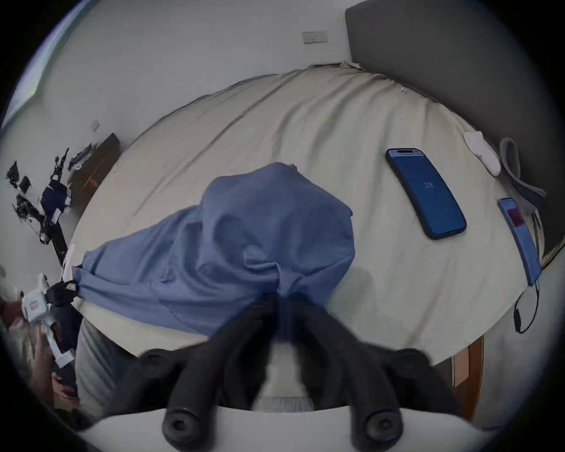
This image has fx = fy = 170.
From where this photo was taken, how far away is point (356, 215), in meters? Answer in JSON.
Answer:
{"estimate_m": 0.18}
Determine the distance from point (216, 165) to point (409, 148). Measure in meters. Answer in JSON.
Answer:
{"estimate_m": 0.34}
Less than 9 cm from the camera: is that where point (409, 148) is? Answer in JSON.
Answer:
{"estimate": false}
